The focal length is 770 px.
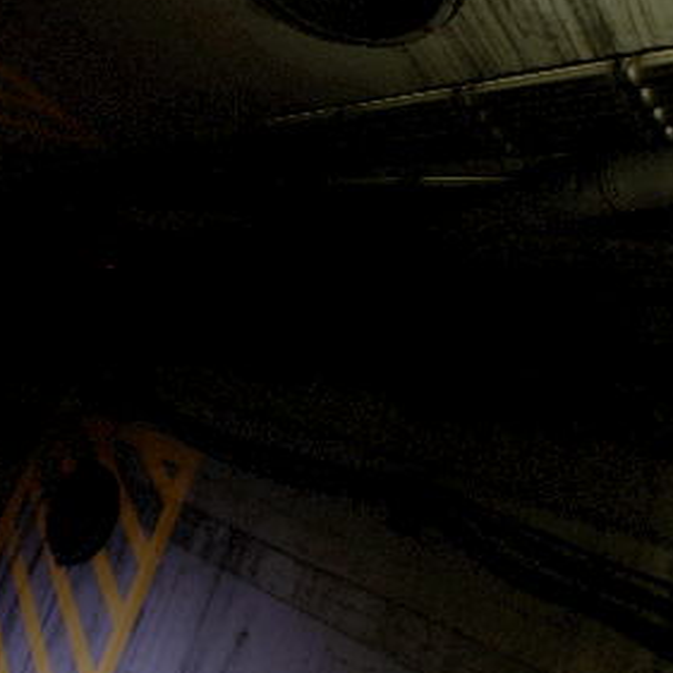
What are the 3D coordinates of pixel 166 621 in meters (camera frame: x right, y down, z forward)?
(-1.28, 2.03, 5.72)

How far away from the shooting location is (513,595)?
4641mm

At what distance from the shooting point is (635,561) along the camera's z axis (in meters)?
4.42

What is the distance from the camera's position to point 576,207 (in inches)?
124

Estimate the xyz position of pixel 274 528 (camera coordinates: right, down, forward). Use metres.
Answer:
(-0.49, 1.31, 5.58)

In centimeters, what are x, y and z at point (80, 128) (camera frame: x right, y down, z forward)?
(-173, -140, 480)

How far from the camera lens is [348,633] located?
5.02 m

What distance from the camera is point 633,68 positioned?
2.48 m

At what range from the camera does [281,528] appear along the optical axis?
18.2ft

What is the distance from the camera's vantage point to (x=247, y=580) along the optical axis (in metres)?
5.52

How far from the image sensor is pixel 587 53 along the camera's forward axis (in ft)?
8.75

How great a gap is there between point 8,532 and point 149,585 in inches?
75.1

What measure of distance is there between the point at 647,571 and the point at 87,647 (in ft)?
13.2

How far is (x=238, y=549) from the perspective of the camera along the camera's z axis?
5.65 metres
